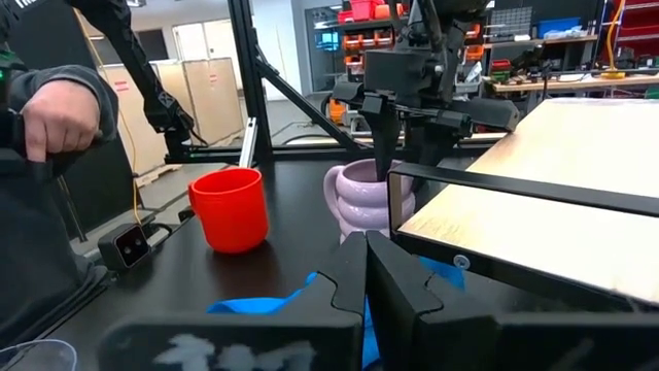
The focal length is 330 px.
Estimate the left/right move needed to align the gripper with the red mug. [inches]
5.3 inches left
